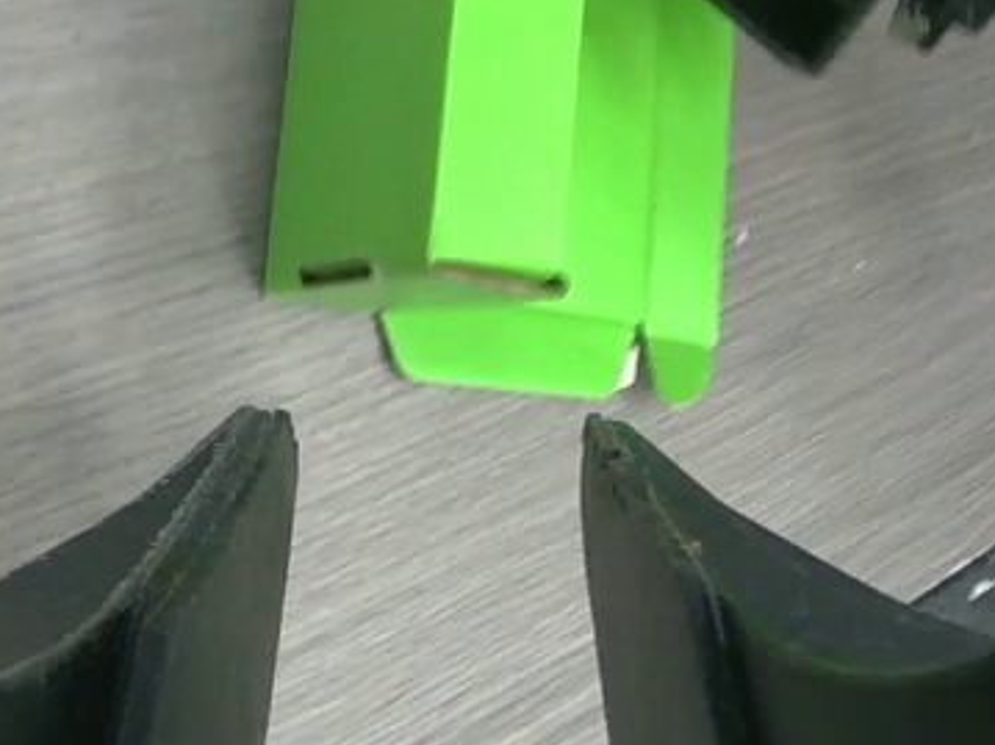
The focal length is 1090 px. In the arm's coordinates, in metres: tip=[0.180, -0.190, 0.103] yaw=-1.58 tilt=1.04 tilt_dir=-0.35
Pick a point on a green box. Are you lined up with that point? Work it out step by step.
Green box: at (503, 142)
Spot straight below the gripper: (216, 422)
Error right in the image ≈ 0.022 m
Error up in the image ≈ 0.046 m
Image right, in the arm's axes = (cos(yaw), sin(yaw)) = (cos(-1.58), sin(-1.58)) = (-0.009, -1.000)
Image up, in the arm's axes = (-sin(yaw), cos(yaw)) = (1.000, -0.009)
Move = error right * image right + error up * image up = 0.022 * (-0.009, -1.000) + 0.046 * (1.000, -0.009) = (0.046, -0.022) m
New position = tip + move = (0.180, -0.190) + (0.046, -0.022) = (0.226, -0.212) m
Distance to move = sqrt(0.046^2 + (-0.022)^2) = 0.051 m
Lined up (within 0.02 m)? 0.051 >= 0.02, so no
